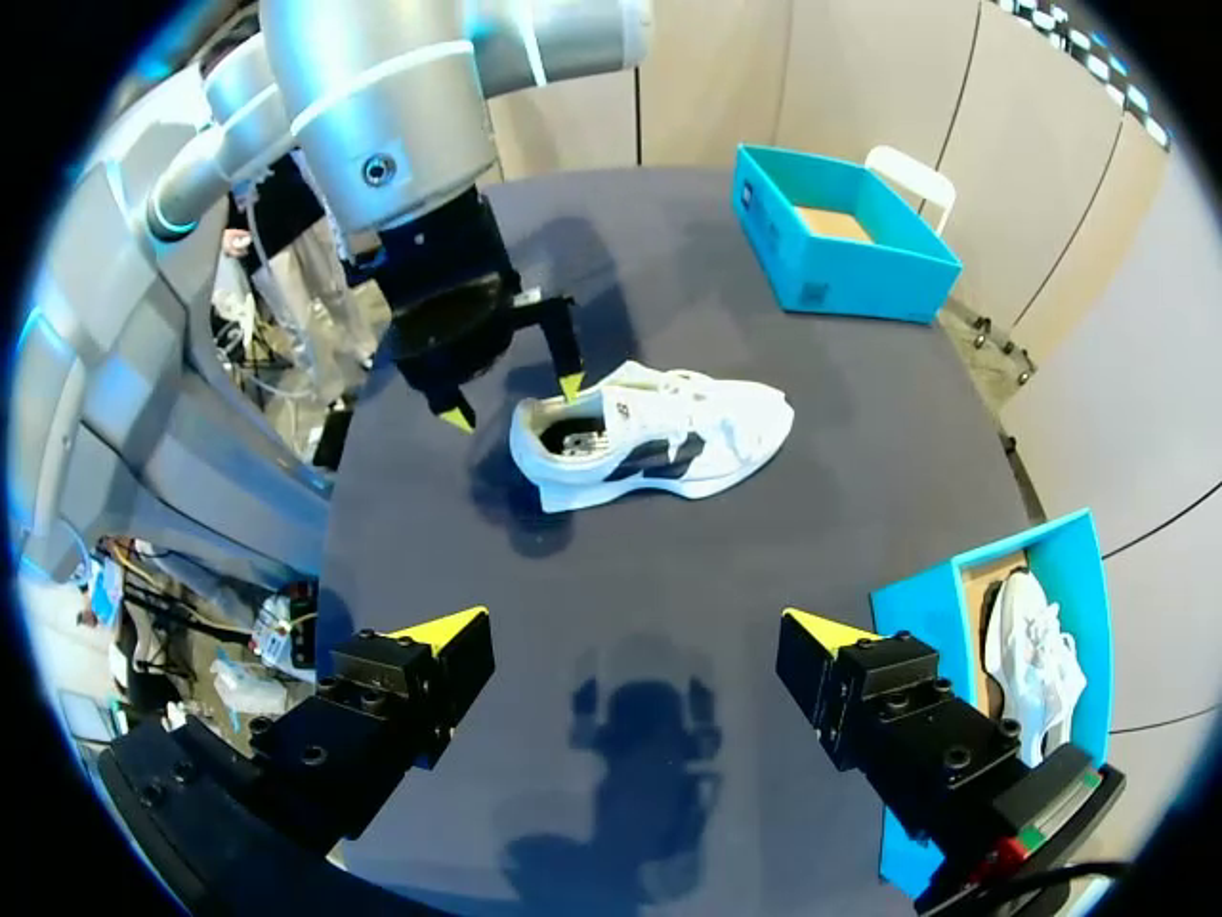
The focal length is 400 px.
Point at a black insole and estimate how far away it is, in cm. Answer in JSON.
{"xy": [583, 425], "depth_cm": 40.1}
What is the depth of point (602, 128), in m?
1.280
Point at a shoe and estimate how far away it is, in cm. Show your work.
Location: (690, 434)
Edges: (645, 367), (657, 487)
Span in the image = √((657 - 645)² + (487 - 367)²) = 121 px
True span ≈ 11.7 cm
Depth = focal length · true span / span in the image = 400 · 11.7 / 121 = 38.7 cm
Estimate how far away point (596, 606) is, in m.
0.371
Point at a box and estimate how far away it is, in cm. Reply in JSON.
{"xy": [837, 239], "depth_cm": 41.2}
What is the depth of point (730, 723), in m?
0.317
